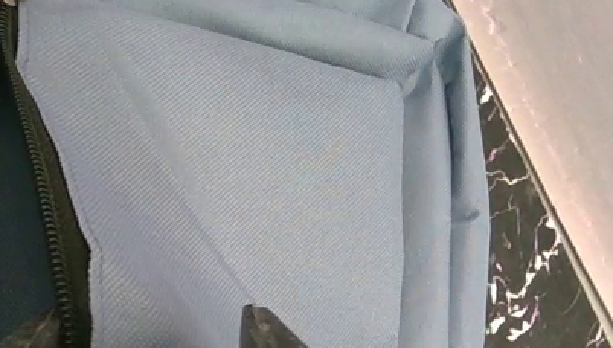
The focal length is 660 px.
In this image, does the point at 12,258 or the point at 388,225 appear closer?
the point at 12,258

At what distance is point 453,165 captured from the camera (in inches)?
11.13

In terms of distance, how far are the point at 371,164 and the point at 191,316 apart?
0.342 ft

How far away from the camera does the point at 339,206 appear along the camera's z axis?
0.764ft

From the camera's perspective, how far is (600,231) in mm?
495

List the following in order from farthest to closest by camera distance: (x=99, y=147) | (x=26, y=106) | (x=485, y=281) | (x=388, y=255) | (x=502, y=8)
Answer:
(x=502, y=8), (x=485, y=281), (x=388, y=255), (x=99, y=147), (x=26, y=106)

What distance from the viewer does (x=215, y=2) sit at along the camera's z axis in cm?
23.8

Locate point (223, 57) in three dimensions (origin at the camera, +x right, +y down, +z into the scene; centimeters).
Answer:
(-2.7, -3.7, 21.4)

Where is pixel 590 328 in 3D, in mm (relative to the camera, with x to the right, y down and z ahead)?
(196, 110, 493)

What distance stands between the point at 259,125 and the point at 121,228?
6.4 centimetres

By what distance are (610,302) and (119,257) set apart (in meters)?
0.439

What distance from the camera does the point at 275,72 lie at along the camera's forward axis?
0.229 meters

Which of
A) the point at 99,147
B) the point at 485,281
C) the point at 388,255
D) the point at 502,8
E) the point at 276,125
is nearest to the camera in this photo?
the point at 99,147

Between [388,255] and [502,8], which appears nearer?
[388,255]

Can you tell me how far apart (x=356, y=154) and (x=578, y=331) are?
12.29 inches

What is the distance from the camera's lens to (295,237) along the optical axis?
0.706 feet

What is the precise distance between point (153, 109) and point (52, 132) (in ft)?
0.108

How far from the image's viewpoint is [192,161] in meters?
0.197

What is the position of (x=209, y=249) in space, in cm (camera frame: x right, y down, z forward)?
(-2.9, 2.2, 19.4)

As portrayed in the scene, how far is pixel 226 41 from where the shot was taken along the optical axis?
21.9 centimetres

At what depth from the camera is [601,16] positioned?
41.8cm

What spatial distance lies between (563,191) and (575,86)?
0.076m
